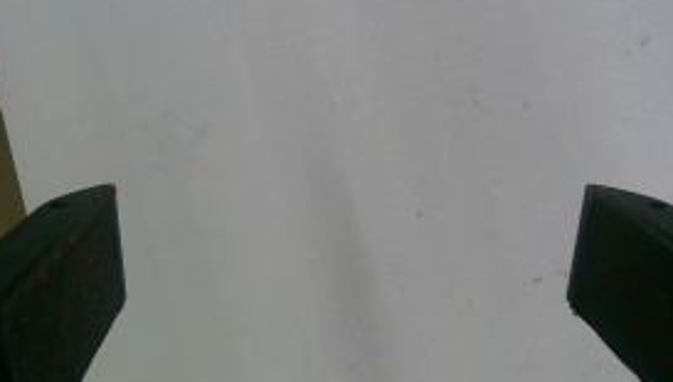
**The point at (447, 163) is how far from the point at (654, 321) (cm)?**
15.0

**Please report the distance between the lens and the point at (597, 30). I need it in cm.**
23.4

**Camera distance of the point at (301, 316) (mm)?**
227

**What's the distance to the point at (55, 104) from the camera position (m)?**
0.222

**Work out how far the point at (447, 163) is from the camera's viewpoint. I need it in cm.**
23.0

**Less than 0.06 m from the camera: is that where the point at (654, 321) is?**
No

